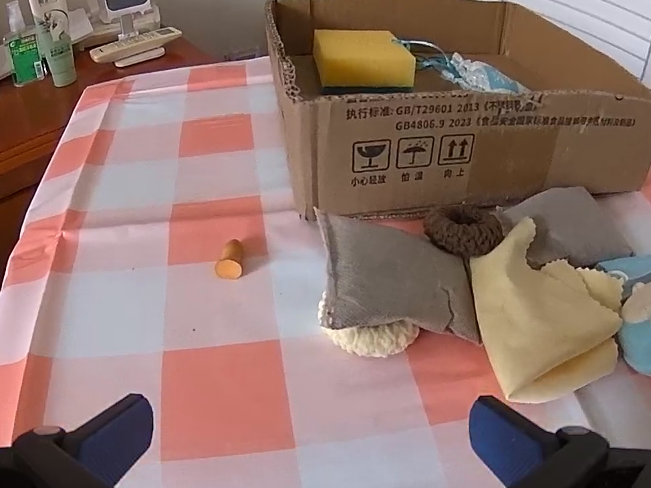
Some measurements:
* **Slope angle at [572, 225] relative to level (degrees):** 12
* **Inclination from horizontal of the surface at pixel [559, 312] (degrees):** 14
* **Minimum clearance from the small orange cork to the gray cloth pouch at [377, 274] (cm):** 4.2
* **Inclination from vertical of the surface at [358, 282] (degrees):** 81
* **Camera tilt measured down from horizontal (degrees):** 42
